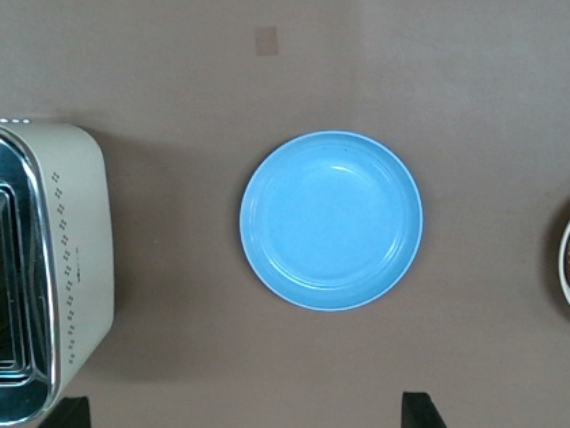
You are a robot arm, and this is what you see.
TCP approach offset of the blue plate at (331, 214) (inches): 16.7
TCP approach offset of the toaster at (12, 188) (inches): 9.2
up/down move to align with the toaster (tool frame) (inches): up by 2.2
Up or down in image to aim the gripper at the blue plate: up
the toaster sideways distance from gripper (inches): left by 7.6
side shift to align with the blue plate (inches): right by 2.5
